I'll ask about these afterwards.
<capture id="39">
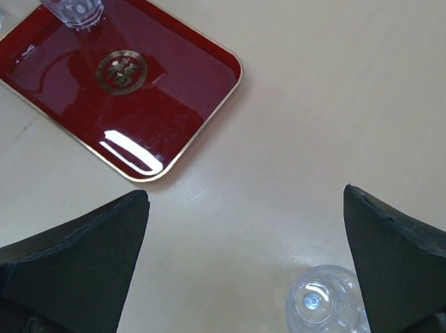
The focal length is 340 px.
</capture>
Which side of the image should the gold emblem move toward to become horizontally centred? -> right
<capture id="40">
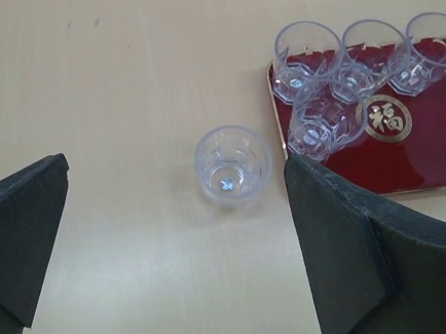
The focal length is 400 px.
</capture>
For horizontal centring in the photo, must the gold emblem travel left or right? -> left
